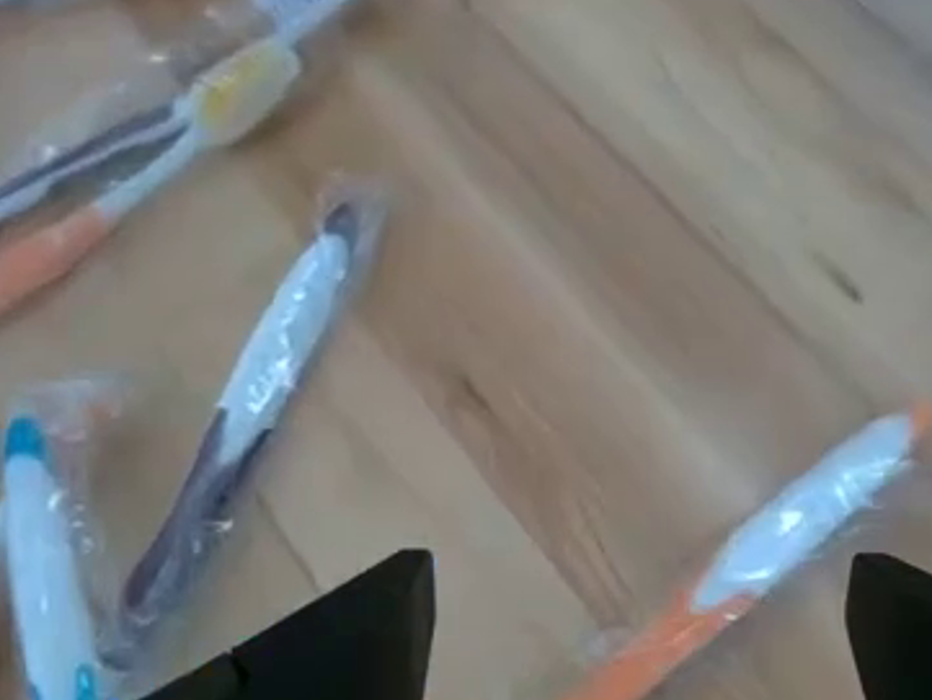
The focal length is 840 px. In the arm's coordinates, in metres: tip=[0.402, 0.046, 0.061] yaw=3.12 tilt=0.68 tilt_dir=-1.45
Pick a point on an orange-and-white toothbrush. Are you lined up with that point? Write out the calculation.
Orange-and-white toothbrush: at (706, 618)
Going straight down, the gripper lands at: (653, 633)
Error right in the picture: about 0.011 m
Error up in the picture: about 0.002 m
Picture right, in the arm's axes = (cos(yaw), sin(yaw)) = (cos(3.12), sin(3.12)) = (-1.000, 0.022)
Picture up, in the arm's axes = (-sin(yaw), cos(yaw)) = (-0.022, -1.000)
Move = error right * picture right + error up * picture up = 0.011 * (-1.000, 0.022) + 0.002 * (-0.022, -1.000) = (-0.011, -0.002) m
New position = tip + move = (0.402, 0.046) + (-0.011, -0.002) = (0.391, 0.044) m
Distance to move = sqrt((-0.011)^2 + (-0.002)^2) = 0.011 m
Lined up (within 0.02 m)? 0.011 < 0.02, so yes
